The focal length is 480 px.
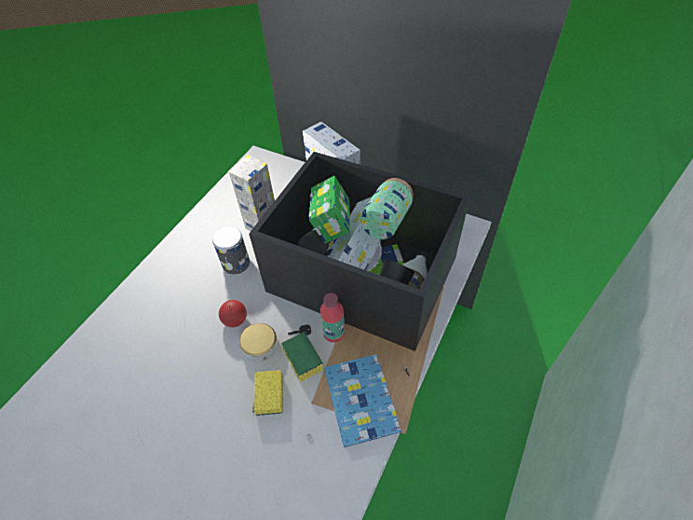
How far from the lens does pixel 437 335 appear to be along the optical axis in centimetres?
111.4

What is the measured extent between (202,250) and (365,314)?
1.684 ft

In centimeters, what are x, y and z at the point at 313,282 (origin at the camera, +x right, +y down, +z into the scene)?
(-7.4, 5.1, 106.6)

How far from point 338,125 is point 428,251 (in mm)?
563

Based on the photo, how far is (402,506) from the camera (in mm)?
1508

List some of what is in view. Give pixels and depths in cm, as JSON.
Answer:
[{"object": "can", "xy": [258, 342], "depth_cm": 107.9}, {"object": "jar", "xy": [387, 209], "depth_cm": 102.7}, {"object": "box", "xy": [251, 189], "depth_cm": 118.3}, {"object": "bottle", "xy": [332, 319], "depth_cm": 103.1}]

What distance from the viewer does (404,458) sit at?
62.94 inches

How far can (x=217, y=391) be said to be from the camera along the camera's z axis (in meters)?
1.046

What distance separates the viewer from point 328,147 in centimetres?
123.6

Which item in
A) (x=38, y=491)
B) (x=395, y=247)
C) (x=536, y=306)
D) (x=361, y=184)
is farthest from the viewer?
(x=536, y=306)

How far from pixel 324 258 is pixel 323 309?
4.69 inches

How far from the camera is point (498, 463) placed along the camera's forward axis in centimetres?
157.8

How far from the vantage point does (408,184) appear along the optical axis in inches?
43.75

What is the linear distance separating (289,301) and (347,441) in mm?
375

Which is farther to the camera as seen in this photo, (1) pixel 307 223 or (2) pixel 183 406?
(1) pixel 307 223

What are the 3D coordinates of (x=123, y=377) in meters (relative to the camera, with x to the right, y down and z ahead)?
(-0.502, 0.265, 1.074)

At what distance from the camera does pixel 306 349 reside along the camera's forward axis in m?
1.061
